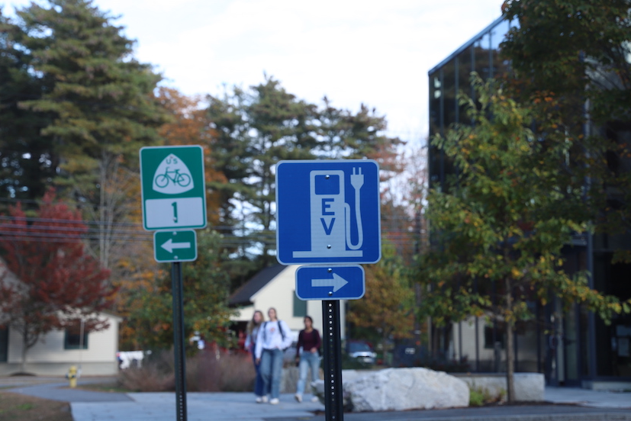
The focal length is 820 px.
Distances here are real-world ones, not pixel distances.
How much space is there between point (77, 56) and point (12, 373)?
17.5 meters

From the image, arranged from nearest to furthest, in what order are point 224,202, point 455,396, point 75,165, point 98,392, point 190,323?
1. point 455,396
2. point 98,392
3. point 190,323
4. point 75,165
5. point 224,202

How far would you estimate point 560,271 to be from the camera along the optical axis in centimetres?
1503

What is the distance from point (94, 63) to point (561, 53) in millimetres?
37474

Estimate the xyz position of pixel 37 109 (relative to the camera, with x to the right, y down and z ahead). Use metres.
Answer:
(-14.75, -5.37, 43.58)

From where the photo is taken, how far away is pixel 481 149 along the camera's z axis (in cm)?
1508

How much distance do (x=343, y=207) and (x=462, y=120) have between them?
2062 cm

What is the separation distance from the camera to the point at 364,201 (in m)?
4.66

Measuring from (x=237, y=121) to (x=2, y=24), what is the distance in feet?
48.7

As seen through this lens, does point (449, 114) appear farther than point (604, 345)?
Yes

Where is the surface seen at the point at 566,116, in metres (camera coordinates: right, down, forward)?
(3.61, -1.36, 11.80)

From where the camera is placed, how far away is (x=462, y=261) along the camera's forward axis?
52.8 feet

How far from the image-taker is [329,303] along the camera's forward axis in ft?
15.3

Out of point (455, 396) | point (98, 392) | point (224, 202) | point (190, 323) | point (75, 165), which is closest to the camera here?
point (455, 396)

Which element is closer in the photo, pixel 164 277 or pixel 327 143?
pixel 164 277

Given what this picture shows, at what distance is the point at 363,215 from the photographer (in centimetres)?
465

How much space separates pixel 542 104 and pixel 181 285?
264 inches

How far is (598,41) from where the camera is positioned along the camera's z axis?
34.8 feet

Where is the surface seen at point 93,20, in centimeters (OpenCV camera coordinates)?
(-1245, -1063, 4597)

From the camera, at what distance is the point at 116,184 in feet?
149

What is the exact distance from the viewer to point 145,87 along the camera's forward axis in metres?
47.1

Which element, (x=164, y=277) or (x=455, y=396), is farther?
(x=164, y=277)

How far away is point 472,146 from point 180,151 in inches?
354
